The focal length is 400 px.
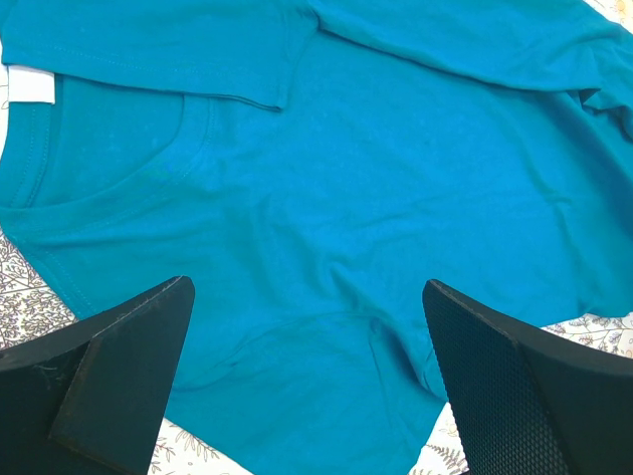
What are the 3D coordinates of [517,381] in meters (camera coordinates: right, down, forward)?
(0.042, 0.030, 0.082)

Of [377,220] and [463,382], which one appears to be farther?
[377,220]

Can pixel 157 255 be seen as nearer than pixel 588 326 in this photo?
Yes

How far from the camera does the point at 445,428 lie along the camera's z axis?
1.037 ft

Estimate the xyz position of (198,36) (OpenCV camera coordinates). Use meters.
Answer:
(-0.079, -0.135, 0.261)

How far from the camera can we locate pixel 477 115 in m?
0.341

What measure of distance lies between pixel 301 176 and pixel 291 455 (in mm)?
195

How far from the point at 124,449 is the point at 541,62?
40.6cm

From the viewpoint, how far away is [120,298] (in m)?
0.238

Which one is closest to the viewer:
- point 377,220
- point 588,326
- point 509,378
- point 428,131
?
point 509,378

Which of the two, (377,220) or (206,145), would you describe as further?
(377,220)

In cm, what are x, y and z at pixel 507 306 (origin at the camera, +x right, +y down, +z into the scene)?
(16.6, 6.0, 34.2)

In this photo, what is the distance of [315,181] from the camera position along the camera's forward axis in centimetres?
28.7

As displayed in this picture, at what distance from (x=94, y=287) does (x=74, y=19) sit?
0.540ft

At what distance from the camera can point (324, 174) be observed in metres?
0.290

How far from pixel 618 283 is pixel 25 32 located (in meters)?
0.525

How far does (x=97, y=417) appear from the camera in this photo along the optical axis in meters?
0.085

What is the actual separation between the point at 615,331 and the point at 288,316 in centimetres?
33.8

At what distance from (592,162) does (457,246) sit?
172 millimetres

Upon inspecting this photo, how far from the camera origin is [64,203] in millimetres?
227

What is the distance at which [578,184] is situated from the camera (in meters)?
0.379

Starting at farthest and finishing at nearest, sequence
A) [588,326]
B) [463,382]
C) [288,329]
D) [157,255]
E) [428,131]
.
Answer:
[588,326], [428,131], [288,329], [157,255], [463,382]

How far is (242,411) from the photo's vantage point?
0.259m
